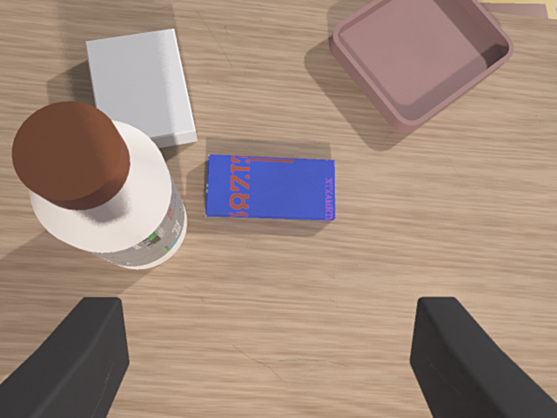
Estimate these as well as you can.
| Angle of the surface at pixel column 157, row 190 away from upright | 26° |
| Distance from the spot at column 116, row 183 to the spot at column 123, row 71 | 125 mm |
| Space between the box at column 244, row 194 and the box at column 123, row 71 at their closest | 12 mm |
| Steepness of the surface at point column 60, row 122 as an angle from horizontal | 0° |
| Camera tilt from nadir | 14° |
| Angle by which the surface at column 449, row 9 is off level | 0° |
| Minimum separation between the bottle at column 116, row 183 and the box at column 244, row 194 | 10 mm |
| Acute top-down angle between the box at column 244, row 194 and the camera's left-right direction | 1° |
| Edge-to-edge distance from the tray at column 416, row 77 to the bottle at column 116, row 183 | 121 mm |
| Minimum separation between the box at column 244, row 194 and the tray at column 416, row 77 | 42 mm |
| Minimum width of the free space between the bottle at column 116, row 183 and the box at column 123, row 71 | 14 mm |
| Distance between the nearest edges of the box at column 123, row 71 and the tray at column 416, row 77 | 87 mm |
